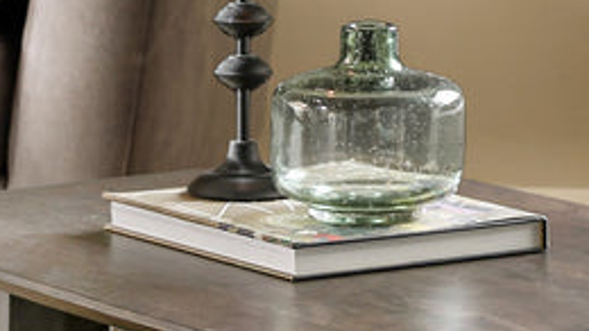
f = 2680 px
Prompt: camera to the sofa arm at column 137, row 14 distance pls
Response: 3.22m.

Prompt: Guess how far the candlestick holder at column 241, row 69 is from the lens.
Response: 2.30m.

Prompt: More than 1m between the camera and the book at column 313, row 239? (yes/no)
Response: Yes.

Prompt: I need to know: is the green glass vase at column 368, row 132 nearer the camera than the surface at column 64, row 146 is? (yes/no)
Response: Yes.

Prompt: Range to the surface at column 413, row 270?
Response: 2.05m.

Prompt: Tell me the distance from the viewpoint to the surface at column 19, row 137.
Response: 3.30m.

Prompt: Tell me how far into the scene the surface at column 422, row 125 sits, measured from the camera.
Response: 2.13m.

